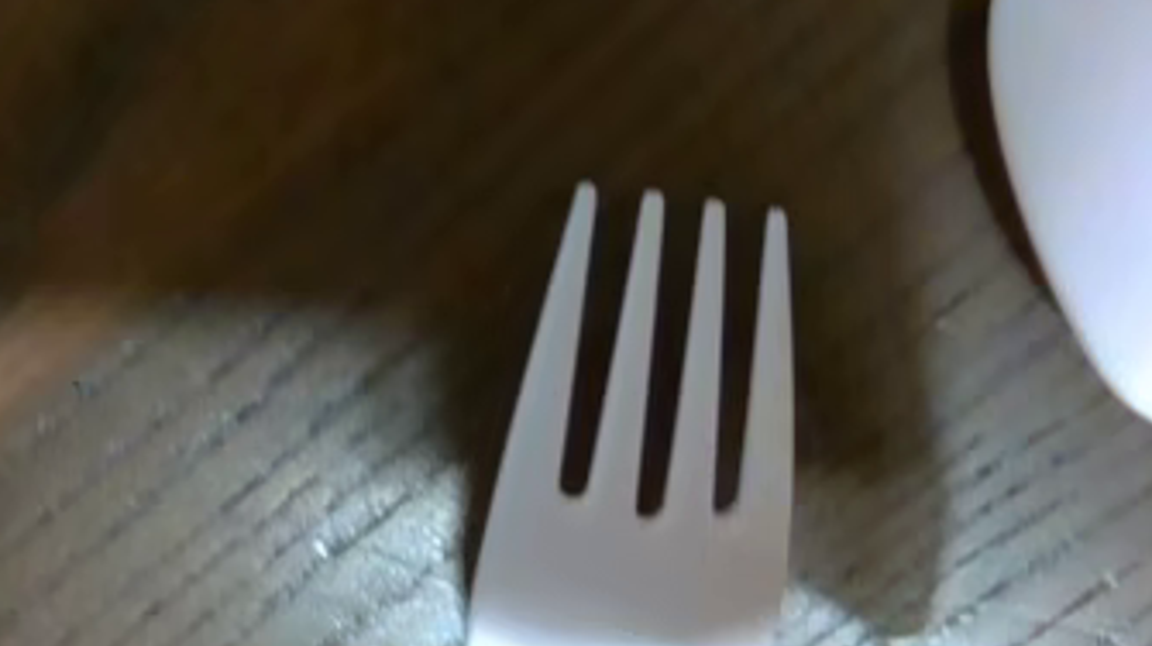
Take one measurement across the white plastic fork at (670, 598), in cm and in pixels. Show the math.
Actual span ≈ 2.7 cm
Opposite edges: (480, 567), (775, 616)
Span in pixels = √((775 - 480)² + (616 - 567)²) = 299 px
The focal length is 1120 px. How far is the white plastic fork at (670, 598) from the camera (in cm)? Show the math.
Depth = focal length × actual span / span in pixels = 1120 × 2.7 / 299 = 10.1 cm
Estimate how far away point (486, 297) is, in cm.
9.1
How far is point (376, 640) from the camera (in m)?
0.10
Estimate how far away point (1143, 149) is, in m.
0.08
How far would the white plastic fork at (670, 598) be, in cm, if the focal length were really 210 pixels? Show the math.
Depth = focal length × actual span / span in pixels = 210 × 2.7 / 299 = 1.9 cm
